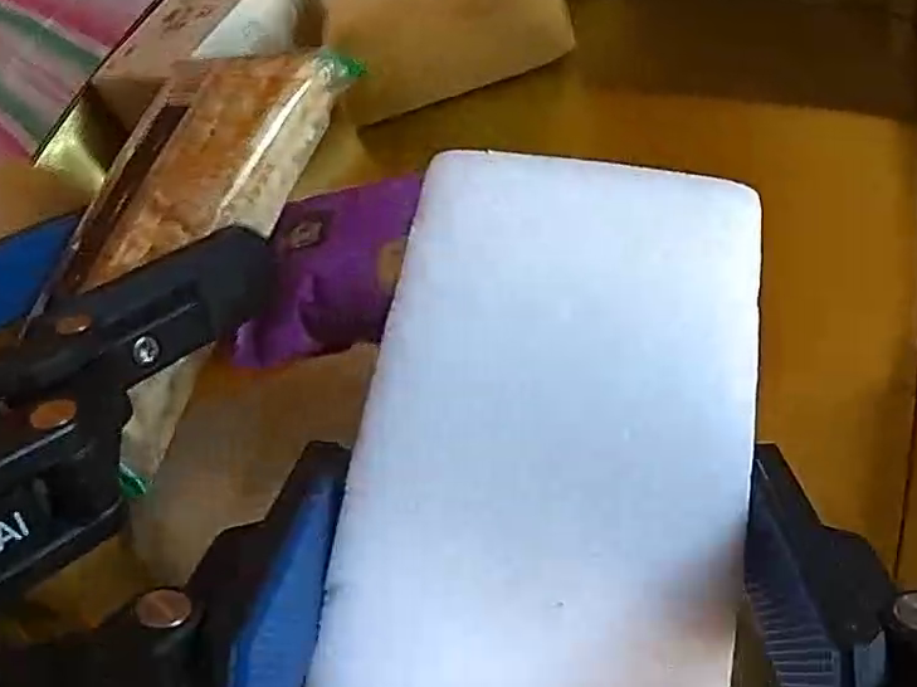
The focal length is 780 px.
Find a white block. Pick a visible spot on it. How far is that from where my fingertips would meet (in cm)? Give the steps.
Where the fingertips would meet: pixel (545, 467), depth ≈ 12.9 cm
White block: pixel (539, 556), depth ≈ 9.9 cm
Forward = object depth − fingertip depth = 9.9 − 12.9 = -3.0 cm
Right of the fingertips ≈ -0.1 cm
Down from the fingertips ≈ 0.4 cm
Straight-line distance = √(forward² + right² + down²) = √((-3.0)² + (-0.1)² + 0.4²) = 3.0 cm
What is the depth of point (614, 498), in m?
0.10
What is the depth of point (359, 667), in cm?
9.2
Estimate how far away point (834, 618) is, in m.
0.07
